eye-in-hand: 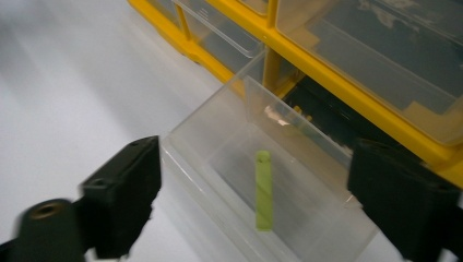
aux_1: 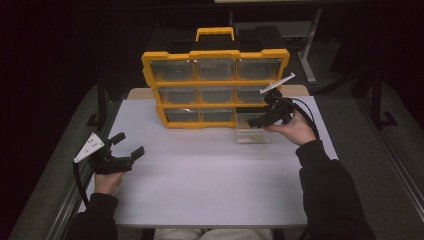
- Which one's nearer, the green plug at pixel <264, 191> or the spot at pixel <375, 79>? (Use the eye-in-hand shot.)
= spot at pixel <375, 79>
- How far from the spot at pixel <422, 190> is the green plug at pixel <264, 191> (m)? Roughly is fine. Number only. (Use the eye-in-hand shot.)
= 0.14
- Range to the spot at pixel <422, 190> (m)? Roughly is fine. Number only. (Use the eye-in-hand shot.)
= 0.06
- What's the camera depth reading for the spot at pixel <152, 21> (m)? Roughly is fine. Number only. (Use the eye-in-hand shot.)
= 0.30
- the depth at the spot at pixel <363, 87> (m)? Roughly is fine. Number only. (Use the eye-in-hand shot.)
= 0.13
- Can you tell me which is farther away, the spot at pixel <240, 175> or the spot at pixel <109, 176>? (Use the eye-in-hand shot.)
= spot at pixel <240, 175>
